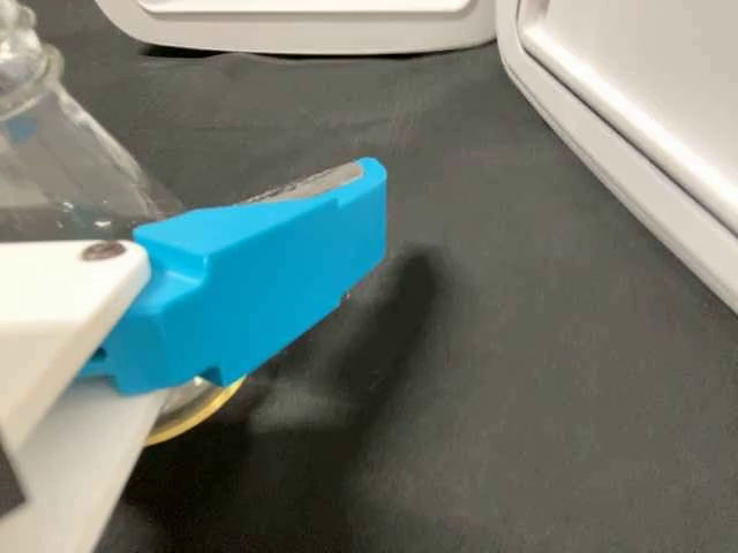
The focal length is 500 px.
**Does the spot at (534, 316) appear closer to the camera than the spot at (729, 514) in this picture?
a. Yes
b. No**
b

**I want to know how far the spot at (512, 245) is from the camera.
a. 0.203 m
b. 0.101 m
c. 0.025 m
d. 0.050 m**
a

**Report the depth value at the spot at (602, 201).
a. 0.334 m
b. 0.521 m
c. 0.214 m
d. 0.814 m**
c

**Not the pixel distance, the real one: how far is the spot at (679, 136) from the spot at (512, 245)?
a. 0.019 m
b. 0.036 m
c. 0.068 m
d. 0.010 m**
c

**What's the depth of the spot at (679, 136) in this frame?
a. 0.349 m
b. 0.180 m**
b

